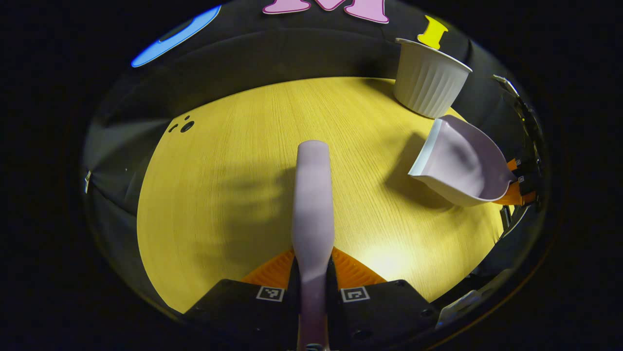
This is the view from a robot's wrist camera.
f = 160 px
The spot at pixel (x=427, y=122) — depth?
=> 0.306m.
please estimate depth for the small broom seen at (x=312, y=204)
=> 0.127m.
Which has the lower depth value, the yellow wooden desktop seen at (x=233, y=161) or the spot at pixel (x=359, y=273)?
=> The spot at pixel (x=359, y=273).
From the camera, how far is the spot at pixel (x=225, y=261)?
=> 0.172m.
